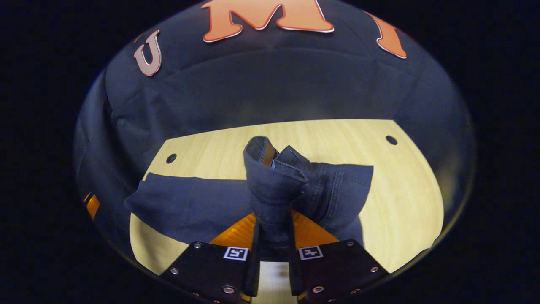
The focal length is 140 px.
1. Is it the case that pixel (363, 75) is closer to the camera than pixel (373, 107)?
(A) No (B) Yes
(B) Yes
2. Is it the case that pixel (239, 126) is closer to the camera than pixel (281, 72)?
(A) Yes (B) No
(B) No
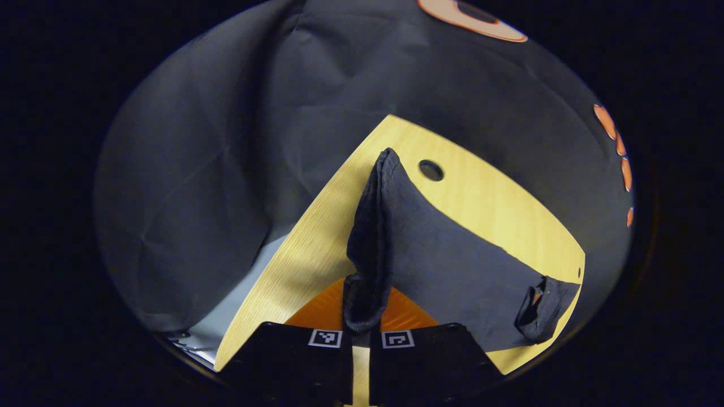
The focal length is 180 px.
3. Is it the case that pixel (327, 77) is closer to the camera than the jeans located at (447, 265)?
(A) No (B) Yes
(A) No
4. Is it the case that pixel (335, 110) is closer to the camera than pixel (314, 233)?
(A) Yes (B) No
(B) No
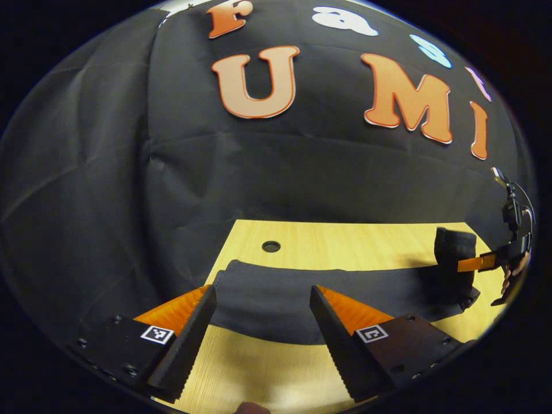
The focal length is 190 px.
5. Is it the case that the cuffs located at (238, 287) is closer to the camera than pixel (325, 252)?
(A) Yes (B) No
(A) Yes
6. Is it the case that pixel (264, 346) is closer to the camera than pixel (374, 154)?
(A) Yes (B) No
(A) Yes
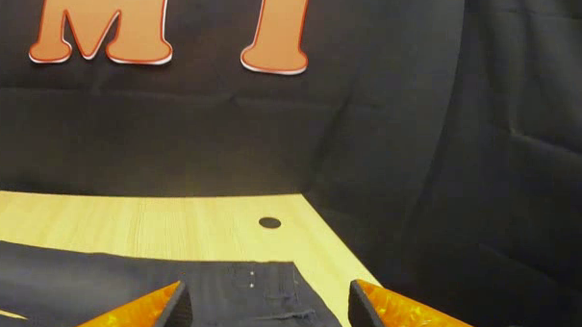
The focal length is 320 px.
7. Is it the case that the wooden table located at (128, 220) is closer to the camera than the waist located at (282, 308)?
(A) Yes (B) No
(B) No
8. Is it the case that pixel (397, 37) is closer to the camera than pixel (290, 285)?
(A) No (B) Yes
(A) No
